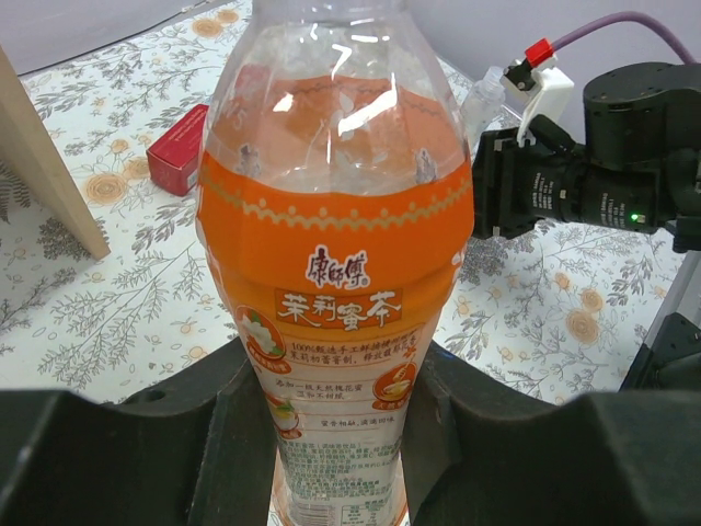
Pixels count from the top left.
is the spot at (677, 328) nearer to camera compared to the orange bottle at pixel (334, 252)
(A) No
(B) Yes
A

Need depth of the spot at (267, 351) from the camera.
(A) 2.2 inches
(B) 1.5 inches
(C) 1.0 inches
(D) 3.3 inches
D

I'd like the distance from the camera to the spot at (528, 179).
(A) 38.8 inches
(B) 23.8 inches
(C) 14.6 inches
C

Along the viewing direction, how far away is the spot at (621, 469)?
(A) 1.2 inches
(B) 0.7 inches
A

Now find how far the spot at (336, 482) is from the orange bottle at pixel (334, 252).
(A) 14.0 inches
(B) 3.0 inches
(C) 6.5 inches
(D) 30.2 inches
B

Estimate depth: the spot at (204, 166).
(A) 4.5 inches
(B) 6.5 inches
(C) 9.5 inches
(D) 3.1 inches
D

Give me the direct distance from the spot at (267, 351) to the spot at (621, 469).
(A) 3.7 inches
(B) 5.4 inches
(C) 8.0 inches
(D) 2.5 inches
D

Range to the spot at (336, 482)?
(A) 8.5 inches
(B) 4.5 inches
B

